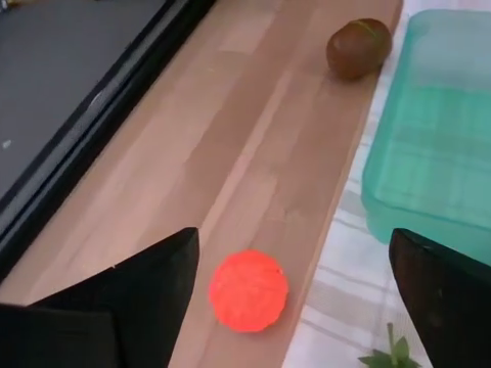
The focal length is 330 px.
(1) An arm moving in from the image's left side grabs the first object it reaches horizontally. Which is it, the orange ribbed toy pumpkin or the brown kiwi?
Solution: the orange ribbed toy pumpkin
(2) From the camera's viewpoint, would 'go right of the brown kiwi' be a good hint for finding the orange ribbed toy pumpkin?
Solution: no
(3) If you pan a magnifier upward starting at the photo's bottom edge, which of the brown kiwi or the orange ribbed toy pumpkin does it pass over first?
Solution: the orange ribbed toy pumpkin
